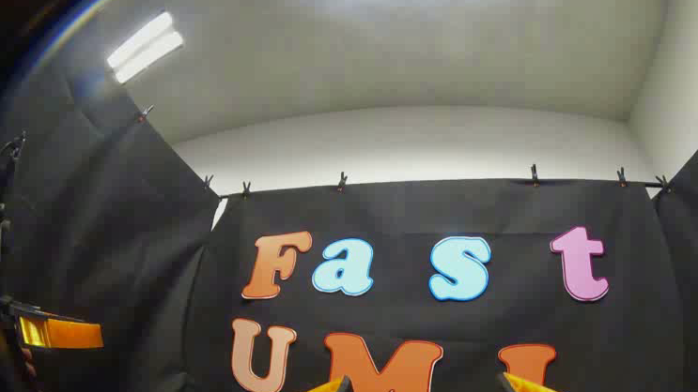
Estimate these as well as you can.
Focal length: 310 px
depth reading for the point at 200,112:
3.12 m
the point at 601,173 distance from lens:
1.69 m
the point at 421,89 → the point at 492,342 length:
2.52 m
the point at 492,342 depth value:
0.67 m
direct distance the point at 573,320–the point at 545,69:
2.43 m
